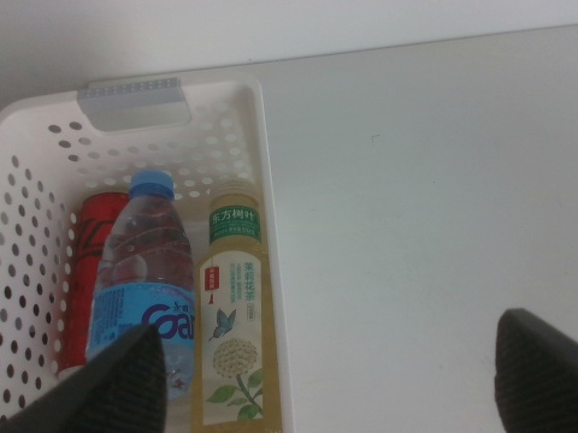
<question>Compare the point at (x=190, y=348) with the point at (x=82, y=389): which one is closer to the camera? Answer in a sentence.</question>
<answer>In the comparison between the point at (x=190, y=348) and the point at (x=82, y=389), the closer to the camera is the point at (x=82, y=389).</answer>
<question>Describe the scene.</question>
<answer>A white plastic basket with small holes in its sides sits on a plain pale surface. Inside it are a red and black can, a clear bottle with a blue cap and blue label, and a bottle of tea with a flower and butterfly on its label. Dark, blurry gripper fingers show at the lower edges, and the right side of the surface is empty.</answer>
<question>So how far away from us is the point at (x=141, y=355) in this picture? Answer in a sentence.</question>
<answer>The distance between the camera and the point at (x=141, y=355) comes out to 10.5 centimeters.</answer>
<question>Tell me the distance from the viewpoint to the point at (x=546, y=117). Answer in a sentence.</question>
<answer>By my estimate, the point at (x=546, y=117) is 50.5 centimeters from the camera.</answer>
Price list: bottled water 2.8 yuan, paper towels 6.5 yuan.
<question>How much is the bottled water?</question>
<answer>2.8 yuan</answer>
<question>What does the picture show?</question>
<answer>It shows a white basket holding three drinks on a pale surface, with dark gripper fingers in the foreground.</answer>
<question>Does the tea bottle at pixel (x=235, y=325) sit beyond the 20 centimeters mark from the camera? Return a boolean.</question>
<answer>True</answer>
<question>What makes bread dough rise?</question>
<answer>Yeast</answer>
